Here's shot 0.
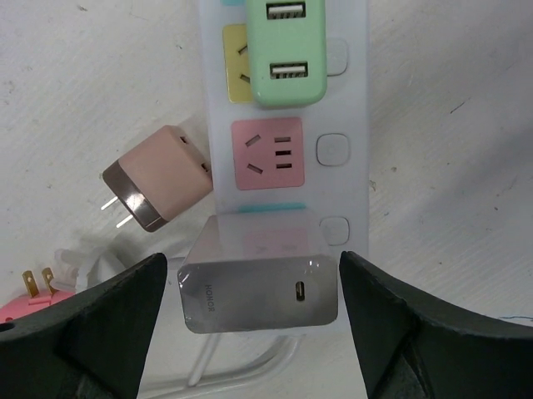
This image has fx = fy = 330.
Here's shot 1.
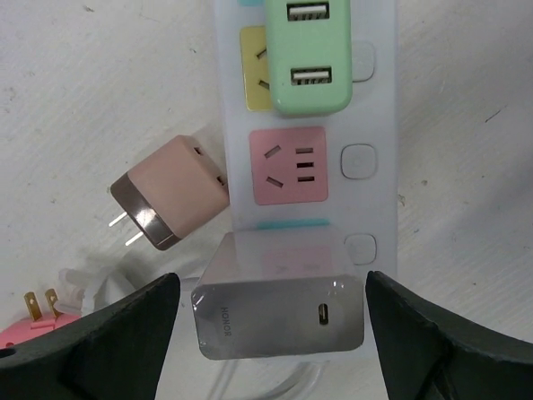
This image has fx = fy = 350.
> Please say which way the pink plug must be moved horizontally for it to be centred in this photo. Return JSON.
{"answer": "right"}
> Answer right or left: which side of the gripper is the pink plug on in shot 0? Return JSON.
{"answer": "left"}
